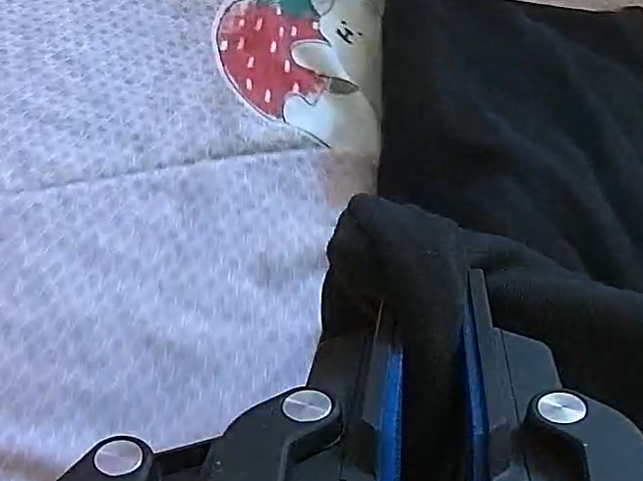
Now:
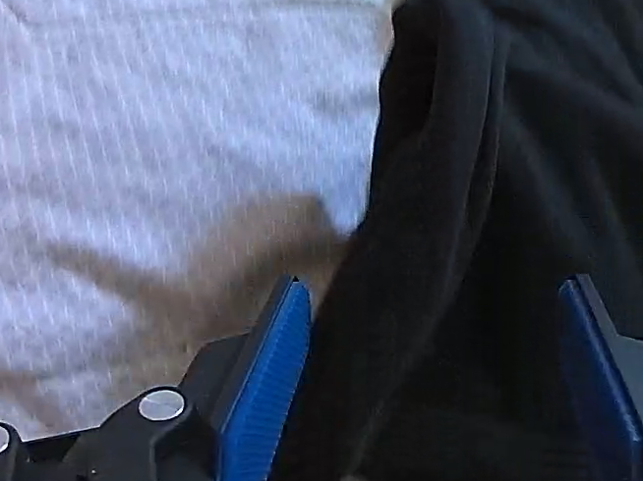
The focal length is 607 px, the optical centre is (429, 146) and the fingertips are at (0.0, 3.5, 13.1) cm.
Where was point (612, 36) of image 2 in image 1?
[580, 153]
